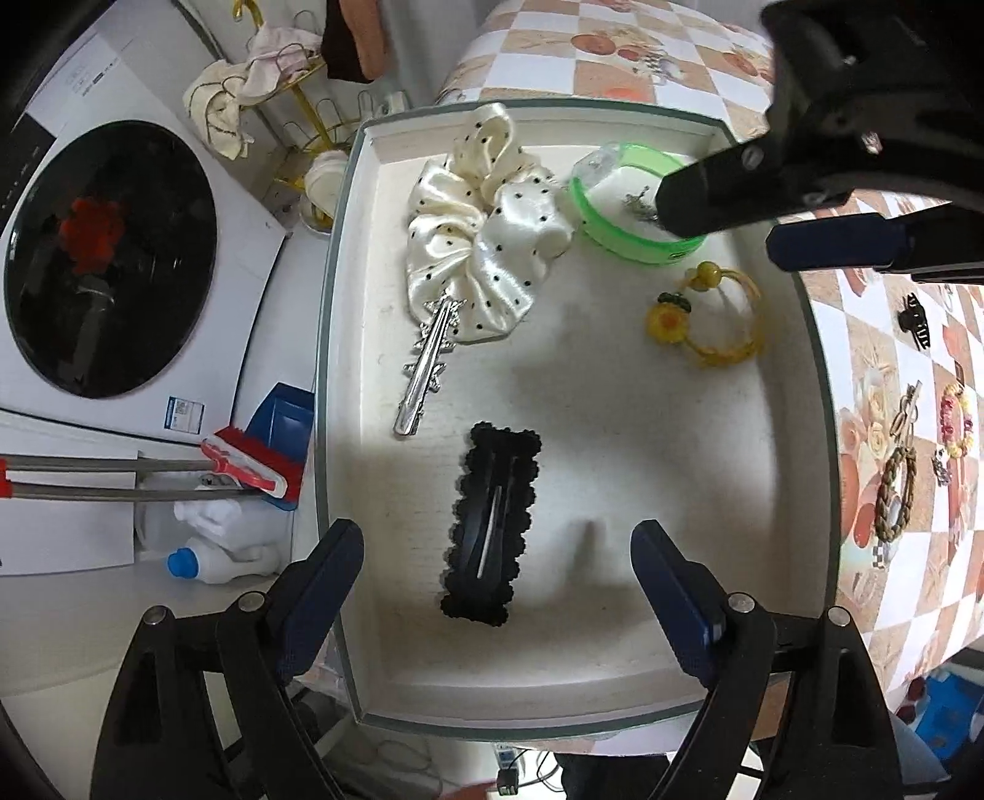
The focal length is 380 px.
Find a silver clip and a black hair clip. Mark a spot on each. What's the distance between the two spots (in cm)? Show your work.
Silver clip: pixel (428, 364), depth: about 15.3 cm
Black hair clip: pixel (489, 524), depth: about 14.5 cm
Offset in the image plane: about 6.9 cm
Depth offset = 15.3 - 14.5 = 0.8 cm
Total distance = sqrt(offset in the image plane^2 + depth offset^2) = sqrt(6.9^2 + 0.8^2) = 6.9 cm
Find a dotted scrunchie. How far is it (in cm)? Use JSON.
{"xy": [480, 247], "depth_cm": 13.4}
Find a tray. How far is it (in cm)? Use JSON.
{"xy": [345, 431], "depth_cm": 14.6}
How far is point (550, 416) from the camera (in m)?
0.153
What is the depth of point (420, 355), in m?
0.153
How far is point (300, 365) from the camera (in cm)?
78.4
